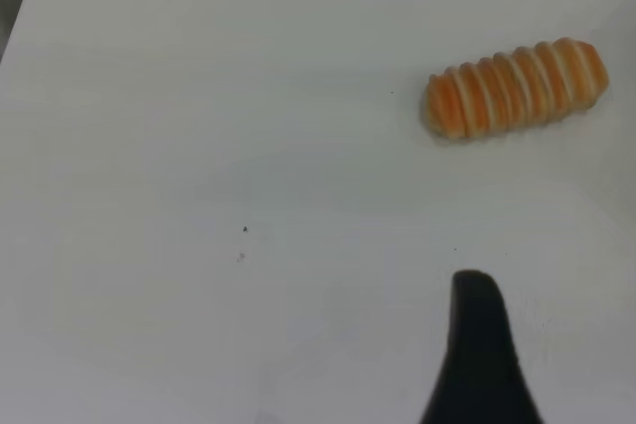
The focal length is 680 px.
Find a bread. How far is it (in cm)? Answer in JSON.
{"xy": [532, 86], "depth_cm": 52.2}
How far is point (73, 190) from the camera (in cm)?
51.1
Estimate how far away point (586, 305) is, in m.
0.486
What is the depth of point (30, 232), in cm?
49.4
